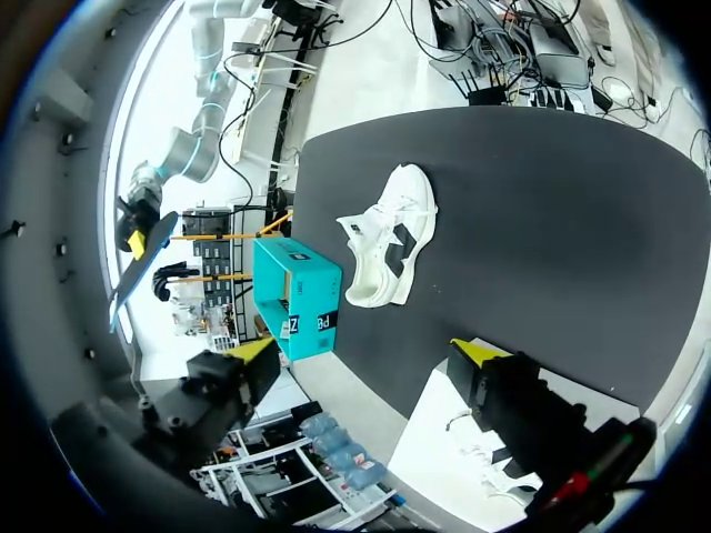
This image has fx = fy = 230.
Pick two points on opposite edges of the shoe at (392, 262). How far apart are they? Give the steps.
True size ≈ 23.0 cm
Endpoints: (384, 189), (397, 303)
Apparent size = √((397 − 384)² + (303 − 189)²) = 115 px
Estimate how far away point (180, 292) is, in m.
2.583
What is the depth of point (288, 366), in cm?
325.8
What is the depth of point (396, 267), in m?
0.426
